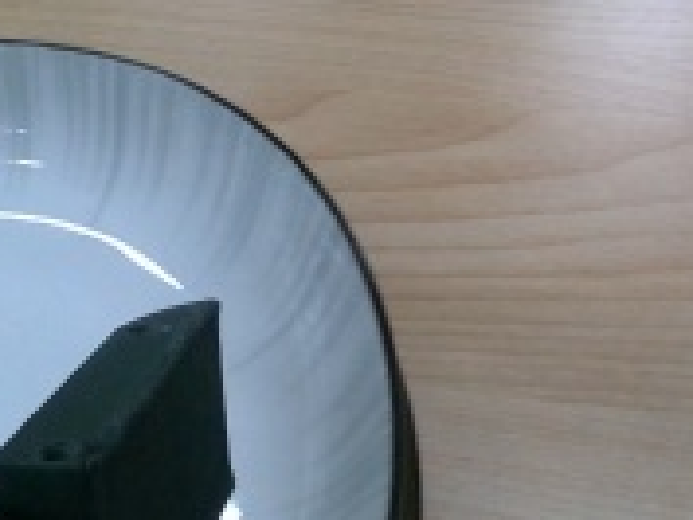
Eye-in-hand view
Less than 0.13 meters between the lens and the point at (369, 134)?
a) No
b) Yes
a
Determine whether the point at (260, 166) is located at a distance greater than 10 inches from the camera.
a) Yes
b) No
b
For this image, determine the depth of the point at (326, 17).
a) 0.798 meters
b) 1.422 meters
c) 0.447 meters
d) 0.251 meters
d
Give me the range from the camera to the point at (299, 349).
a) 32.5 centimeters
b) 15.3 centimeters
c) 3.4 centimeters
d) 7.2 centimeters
b
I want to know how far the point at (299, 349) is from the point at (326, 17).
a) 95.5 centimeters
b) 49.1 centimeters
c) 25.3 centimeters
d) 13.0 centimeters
d
